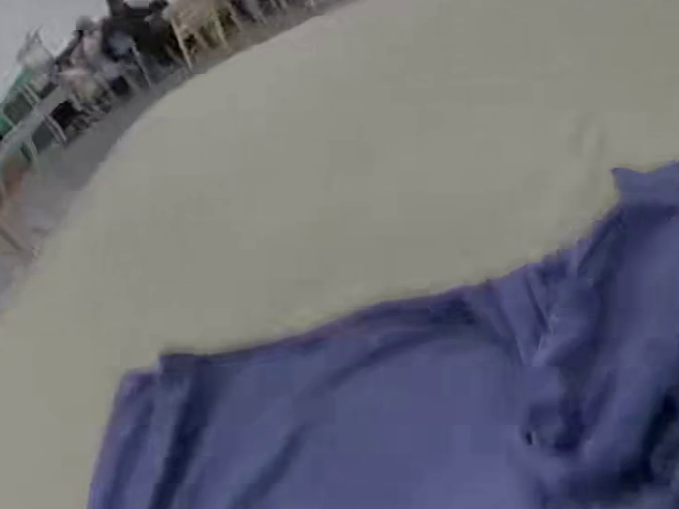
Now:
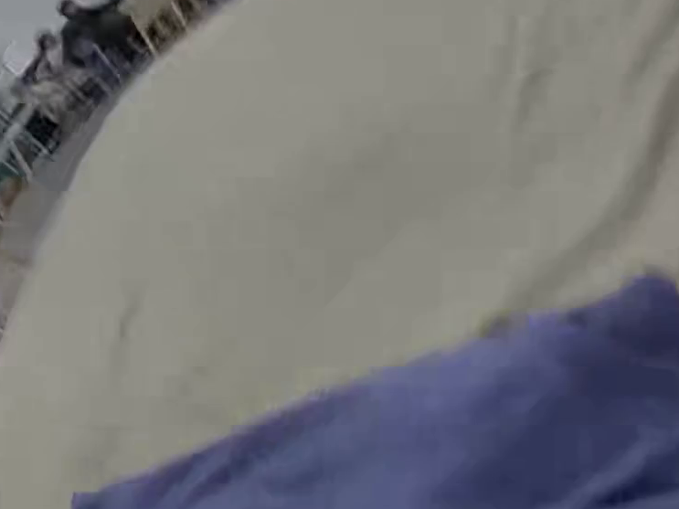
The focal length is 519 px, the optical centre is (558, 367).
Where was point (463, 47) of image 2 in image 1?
[581, 146]
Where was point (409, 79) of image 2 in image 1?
[511, 171]
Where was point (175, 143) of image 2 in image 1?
[197, 170]
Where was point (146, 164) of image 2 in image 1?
[160, 184]
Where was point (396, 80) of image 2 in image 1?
[492, 169]
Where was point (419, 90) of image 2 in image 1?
[527, 191]
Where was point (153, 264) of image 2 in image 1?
[155, 321]
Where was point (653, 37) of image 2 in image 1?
out of view
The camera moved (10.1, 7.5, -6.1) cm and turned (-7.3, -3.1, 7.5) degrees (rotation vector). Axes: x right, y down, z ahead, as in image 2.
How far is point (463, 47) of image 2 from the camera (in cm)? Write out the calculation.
In image 1: (581, 146)
Lens distortion: too large to triangulate
Estimated depth ≈ 42.4 cm
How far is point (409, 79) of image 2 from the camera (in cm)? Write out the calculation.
In image 1: (511, 171)
Lens distortion: too large to triangulate
Estimated depth ≈ 43.1 cm
